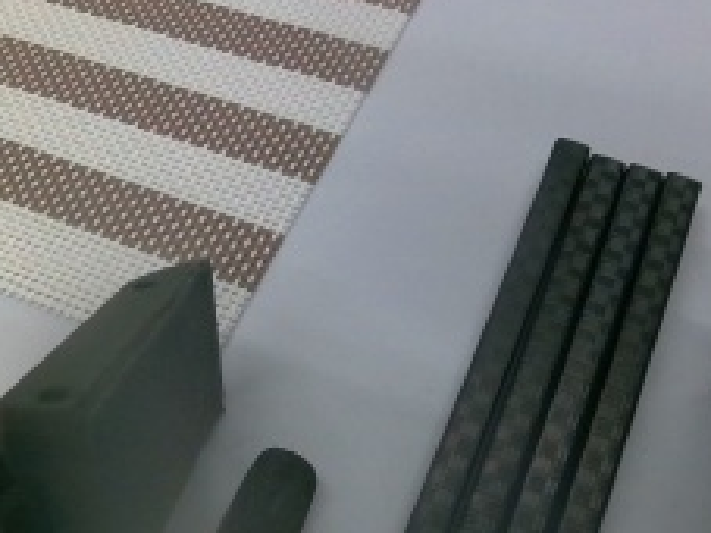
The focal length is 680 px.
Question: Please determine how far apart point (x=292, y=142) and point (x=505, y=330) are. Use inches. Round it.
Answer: 2 inches

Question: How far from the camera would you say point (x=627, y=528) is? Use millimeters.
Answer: 90 millimeters

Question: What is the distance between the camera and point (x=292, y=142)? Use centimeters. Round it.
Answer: 13 centimeters

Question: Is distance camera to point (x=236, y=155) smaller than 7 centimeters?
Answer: No

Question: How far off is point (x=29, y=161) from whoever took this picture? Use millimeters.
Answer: 130 millimeters

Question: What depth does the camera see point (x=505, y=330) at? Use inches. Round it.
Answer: 4 inches

